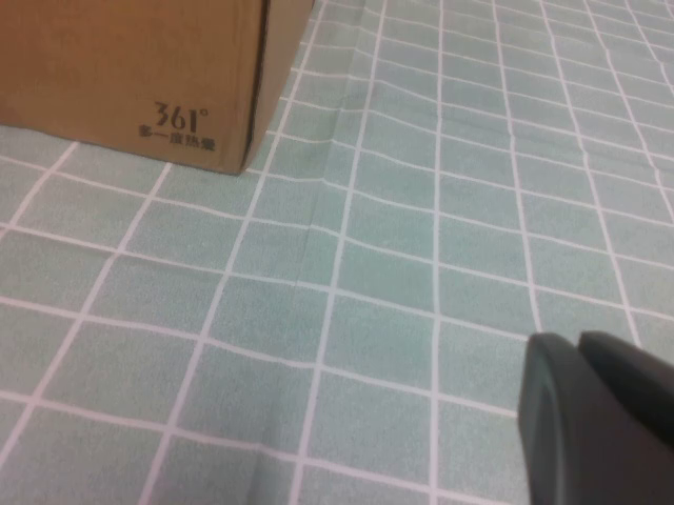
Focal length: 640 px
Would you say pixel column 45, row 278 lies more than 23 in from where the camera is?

No

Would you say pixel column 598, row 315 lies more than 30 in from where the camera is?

No

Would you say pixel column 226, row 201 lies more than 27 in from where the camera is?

No

